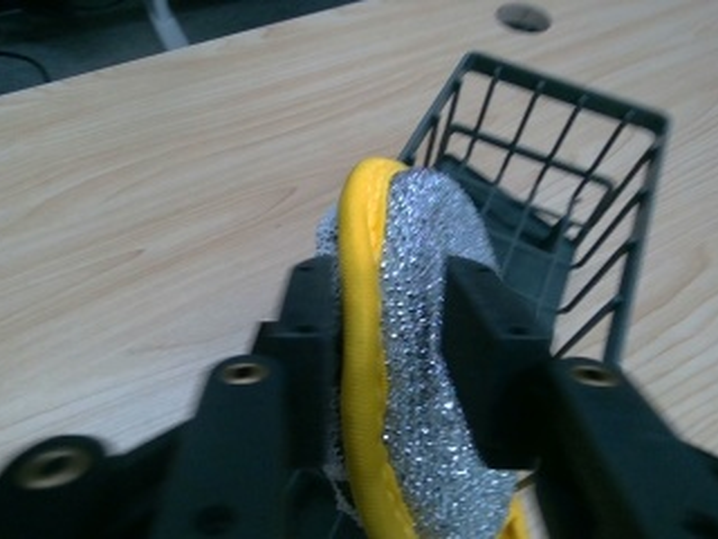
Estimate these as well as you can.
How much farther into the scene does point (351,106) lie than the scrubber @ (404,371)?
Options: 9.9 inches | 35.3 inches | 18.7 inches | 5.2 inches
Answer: 9.9 inches
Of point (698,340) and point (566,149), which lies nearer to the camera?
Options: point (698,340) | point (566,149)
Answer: point (698,340)
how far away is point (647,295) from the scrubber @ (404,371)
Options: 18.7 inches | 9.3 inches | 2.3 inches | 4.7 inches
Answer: 9.3 inches
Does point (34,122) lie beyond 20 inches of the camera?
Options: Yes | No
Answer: No
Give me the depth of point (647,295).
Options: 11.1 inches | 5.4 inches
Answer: 11.1 inches
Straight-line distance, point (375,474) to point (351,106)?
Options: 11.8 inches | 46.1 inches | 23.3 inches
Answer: 11.8 inches
